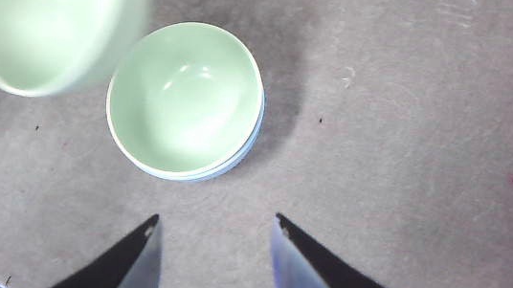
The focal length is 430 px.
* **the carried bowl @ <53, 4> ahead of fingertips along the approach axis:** 27 cm.
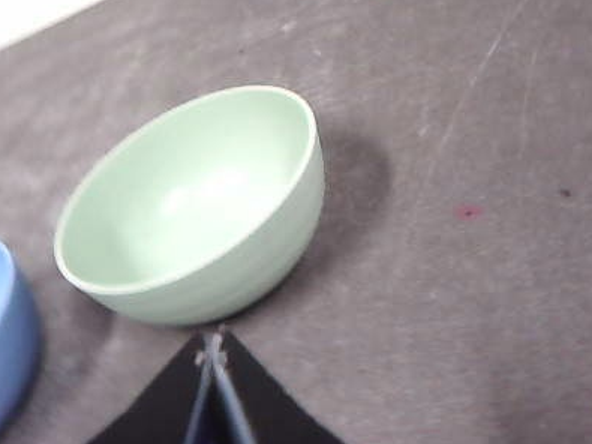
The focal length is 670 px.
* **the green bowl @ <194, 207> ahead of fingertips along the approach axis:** 24 cm.
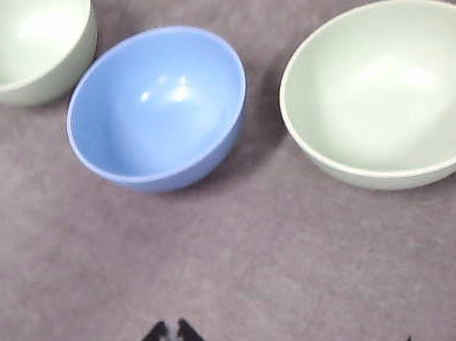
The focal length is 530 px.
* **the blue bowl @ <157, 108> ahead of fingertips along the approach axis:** 34 cm.
